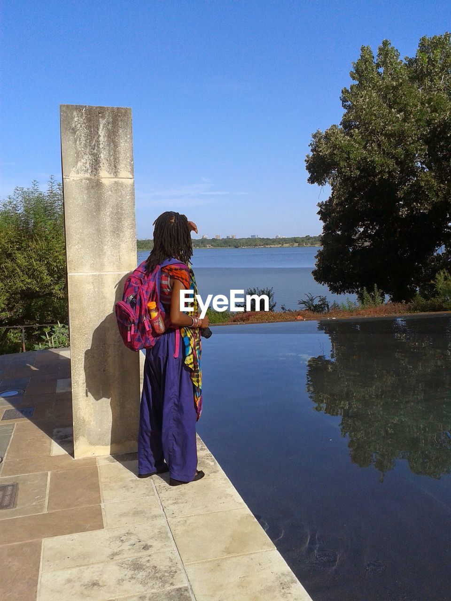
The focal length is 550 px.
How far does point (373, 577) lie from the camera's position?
2660mm

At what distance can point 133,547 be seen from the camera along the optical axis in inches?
115

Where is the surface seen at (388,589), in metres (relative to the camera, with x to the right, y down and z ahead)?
(0.75, 1.34, 2.56)

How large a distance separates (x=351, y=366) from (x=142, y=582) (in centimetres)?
491

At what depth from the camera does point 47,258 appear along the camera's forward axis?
13.7 meters

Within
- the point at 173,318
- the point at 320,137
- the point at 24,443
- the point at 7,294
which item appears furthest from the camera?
the point at 320,137

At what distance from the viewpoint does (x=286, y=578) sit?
261cm

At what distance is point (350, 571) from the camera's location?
271 centimetres

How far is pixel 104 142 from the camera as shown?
160 inches

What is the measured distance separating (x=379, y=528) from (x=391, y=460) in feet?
3.47

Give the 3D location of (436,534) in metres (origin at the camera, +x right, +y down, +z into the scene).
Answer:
(1.16, 1.28, 3.04)

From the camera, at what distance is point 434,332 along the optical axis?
9.39 meters

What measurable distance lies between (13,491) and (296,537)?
1933mm

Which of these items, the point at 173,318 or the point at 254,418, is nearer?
the point at 173,318

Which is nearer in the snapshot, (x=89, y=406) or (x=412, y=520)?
(x=412, y=520)

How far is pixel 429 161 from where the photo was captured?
17.3 metres

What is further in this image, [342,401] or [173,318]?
[342,401]

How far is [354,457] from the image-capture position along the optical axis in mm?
4195

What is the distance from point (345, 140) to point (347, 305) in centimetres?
584

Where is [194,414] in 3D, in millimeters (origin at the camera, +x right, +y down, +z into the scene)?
(-214, 795, 3850)

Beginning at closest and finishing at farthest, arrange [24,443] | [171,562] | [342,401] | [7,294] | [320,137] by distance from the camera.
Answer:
[171,562] < [24,443] < [342,401] < [7,294] < [320,137]

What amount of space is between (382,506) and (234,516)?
91cm

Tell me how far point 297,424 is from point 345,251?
1762 centimetres
